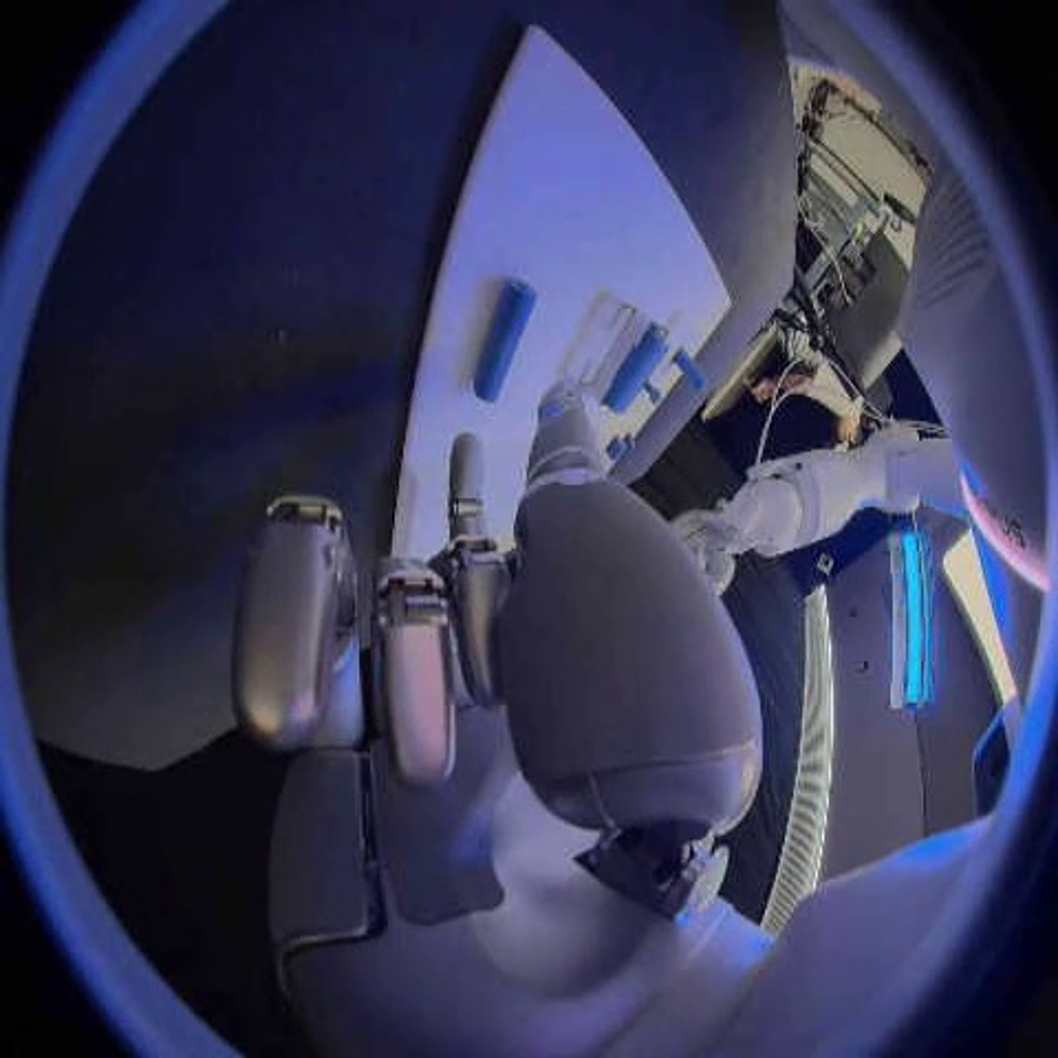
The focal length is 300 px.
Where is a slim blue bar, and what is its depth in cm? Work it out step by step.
Location: (503, 336)
Edges: (479, 395), (524, 282)
Span in pixels = √((524 - 479)² + (395 - 282)²) = 122 px
Real span ≈ 4.9 cm
Distance from the camera = focal length × real span / span in pixels = 300 × 4.9 / 122 = 12.0 cm
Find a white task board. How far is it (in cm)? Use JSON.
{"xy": [554, 199], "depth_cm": 9.6}
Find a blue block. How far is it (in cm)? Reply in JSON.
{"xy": [642, 364], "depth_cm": 19.4}
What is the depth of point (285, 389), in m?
0.087
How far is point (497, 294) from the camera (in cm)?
11.9
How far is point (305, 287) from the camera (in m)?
0.069
